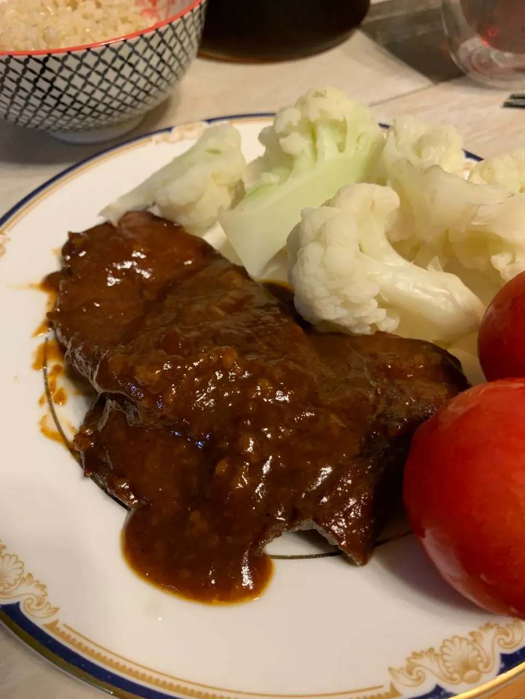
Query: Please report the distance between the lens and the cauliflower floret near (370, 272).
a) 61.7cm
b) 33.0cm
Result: b
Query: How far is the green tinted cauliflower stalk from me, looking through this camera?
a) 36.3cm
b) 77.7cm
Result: a
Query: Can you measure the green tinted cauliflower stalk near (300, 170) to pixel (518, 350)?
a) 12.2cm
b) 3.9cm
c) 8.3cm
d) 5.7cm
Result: a
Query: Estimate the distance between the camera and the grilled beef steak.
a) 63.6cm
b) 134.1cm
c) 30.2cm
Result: c
